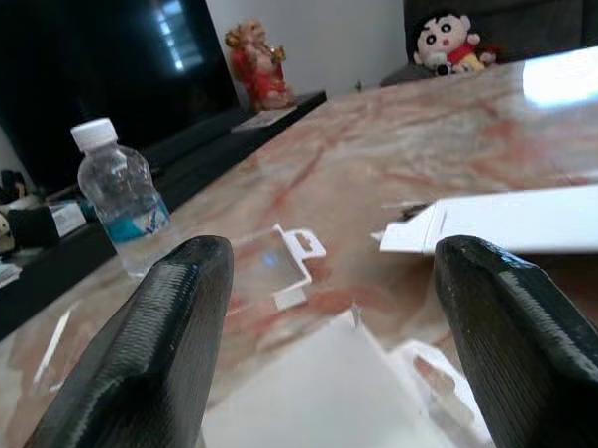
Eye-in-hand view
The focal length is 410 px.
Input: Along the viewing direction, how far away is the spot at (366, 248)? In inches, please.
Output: Approximately 11.9 in.
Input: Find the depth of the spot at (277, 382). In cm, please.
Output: Approximately 18.3 cm.
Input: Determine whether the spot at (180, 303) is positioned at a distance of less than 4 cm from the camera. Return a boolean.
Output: False
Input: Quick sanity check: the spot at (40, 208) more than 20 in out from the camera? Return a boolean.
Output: True
